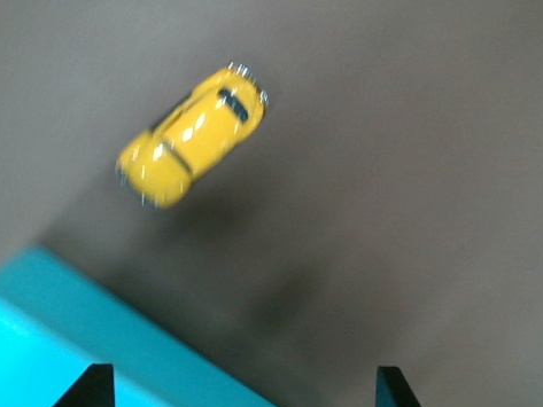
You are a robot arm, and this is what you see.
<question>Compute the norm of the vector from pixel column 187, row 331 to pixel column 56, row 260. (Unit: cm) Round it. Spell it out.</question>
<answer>eleven centimetres</answer>
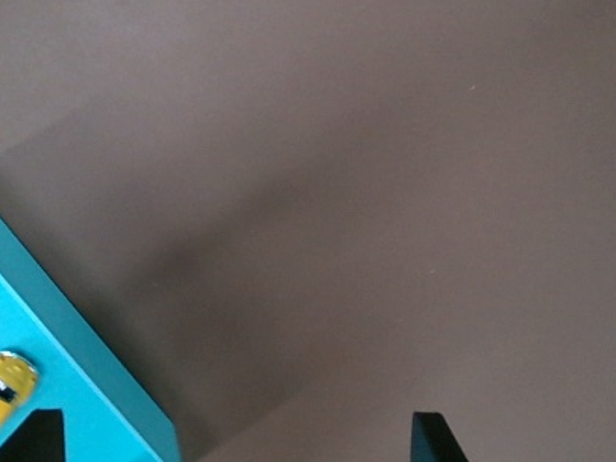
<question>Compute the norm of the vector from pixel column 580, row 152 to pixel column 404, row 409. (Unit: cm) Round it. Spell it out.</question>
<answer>thirty-one centimetres</answer>
